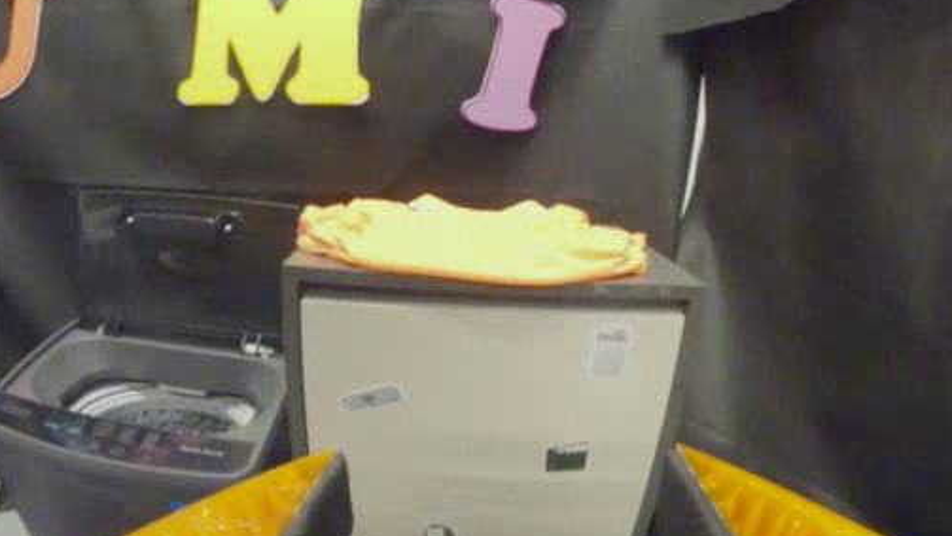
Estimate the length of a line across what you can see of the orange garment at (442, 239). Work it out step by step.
True size ≈ 34.0 cm
Edge pixels: (298, 231), (648, 251)
Size in the image = √((648 - 298)² + (251 - 231)²) = 351 px
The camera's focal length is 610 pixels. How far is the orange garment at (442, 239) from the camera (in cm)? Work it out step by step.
Distance = focal length · true size / size in the image = 610 · 34.0 / 351 = 59.1 cm
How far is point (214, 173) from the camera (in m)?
1.03
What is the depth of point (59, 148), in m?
0.94
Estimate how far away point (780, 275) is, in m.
0.87
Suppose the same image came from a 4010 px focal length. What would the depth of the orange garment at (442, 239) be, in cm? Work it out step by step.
Distance = focal length · true size / size in the image = 4010 · 34.0 / 351 = 388.4 cm
